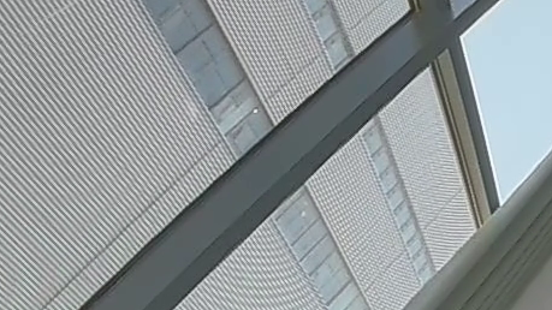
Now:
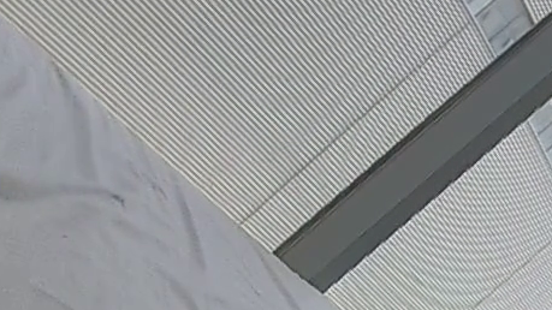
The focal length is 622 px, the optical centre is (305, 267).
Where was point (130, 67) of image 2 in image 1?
out of view
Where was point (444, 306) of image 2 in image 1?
out of view
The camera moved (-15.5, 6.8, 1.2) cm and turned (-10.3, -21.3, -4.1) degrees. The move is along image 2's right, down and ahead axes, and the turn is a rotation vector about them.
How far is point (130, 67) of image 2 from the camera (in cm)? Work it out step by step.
Same point in image 1: out of view, so can't triangulate
Depth by eye ≈ 117.1 cm
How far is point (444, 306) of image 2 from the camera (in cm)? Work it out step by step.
Same point in image 1: out of view, so can't triangulate
Depth by eye ≈ 174.2 cm
